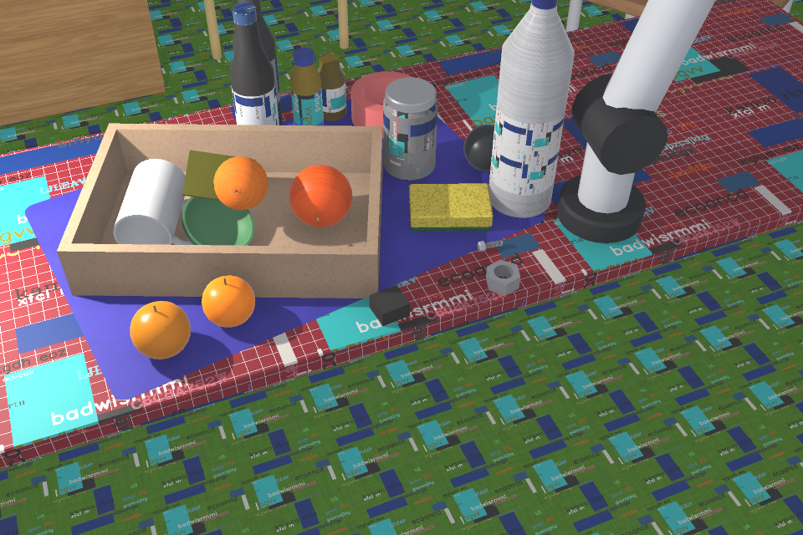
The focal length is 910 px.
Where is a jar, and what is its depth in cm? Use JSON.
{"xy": [410, 129], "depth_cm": 122.8}
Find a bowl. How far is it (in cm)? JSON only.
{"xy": [216, 223], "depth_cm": 119.8}
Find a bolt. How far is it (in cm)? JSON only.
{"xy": [488, 245], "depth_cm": 118.9}
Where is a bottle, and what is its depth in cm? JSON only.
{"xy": [306, 89], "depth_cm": 129.4}
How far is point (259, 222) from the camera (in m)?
1.225
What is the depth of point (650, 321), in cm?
195.1
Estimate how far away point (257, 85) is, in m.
1.232
